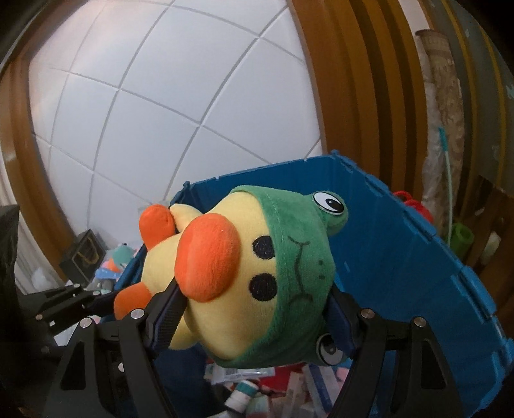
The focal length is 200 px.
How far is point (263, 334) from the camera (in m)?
0.084
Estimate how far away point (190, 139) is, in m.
0.701
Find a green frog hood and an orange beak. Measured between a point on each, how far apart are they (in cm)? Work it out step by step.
Green frog hood: at (298, 263), depth ≈ 8.8 cm
Orange beak: at (209, 257), depth ≈ 8.7 cm
Offset in the image plane ≈ 4.1 cm
Depth offset = 8.8 - 8.7 = 0.1 cm
Distance = sqrt(offset in the image plane^2 + depth offset^2) = sqrt(4.1^2 + 0.1^2) = 4.1 cm
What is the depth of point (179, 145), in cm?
71.1
